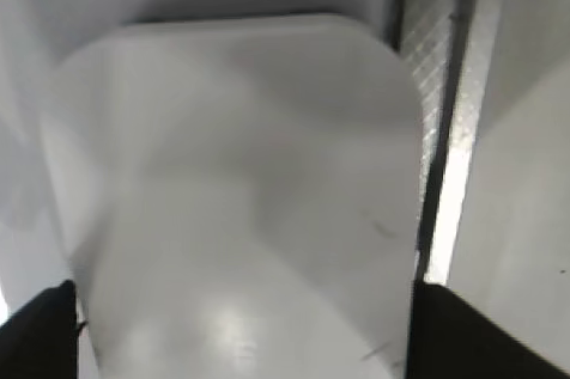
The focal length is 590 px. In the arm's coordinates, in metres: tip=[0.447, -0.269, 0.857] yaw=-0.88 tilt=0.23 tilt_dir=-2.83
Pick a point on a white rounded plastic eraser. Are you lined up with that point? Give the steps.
White rounded plastic eraser: pixel (242, 236)
Going straight down, the gripper lands at: (239, 323)
Offset right in the image ≈ 0.001 m
Offset up in the image ≈ 0.023 m
Image right, in the arm's axes = (cos(yaw), sin(yaw)) = (cos(-0.88), sin(-0.88)) = (0.637, -0.771)
Image up, in the arm's axes = (-sin(yaw), cos(yaw)) = (0.771, 0.637)
Move = offset right × image right + offset up × image up = 0.001 × (0.637, -0.771) + 0.023 × (0.771, 0.637) = (0.018, 0.014) m
Goal = tip + move = (0.447, -0.269) + (0.018, 0.014) = (0.465, -0.255) m
Length of the move = √(0.018² + 0.014²) = 0.023 m
Lined up (within 0.02 m)? 0.023 ≥ 0.02, so no
